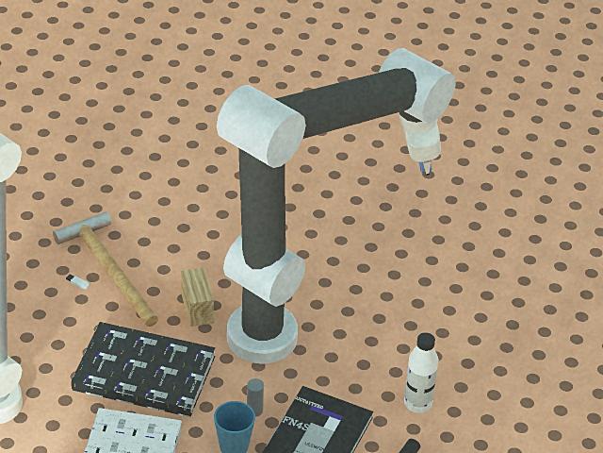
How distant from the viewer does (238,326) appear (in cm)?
318.1

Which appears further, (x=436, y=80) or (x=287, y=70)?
(x=287, y=70)

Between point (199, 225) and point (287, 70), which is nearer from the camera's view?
point (199, 225)

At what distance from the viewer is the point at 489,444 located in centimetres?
305.1

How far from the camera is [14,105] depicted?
3.65 metres

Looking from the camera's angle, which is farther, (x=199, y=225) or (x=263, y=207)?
(x=199, y=225)

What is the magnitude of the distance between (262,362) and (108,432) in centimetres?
31.4

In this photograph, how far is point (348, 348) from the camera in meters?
3.20

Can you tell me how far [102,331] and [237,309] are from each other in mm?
246

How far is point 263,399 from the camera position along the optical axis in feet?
10.04

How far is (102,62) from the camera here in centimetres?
376.5

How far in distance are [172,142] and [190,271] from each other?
17.04 inches

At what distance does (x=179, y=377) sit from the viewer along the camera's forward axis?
10.181 ft

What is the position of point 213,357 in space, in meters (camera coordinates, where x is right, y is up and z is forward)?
(-0.156, -0.231, 3.167)

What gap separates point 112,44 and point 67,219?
546 mm

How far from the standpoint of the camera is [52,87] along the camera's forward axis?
12.136 ft

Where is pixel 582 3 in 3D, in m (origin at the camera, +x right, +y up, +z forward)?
(0.628, 0.497, 3.986)

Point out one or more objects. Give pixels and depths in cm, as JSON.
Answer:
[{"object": "hammer", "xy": [106, 260], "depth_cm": 330.2}, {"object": "cup", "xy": [234, 426], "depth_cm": 302.7}]
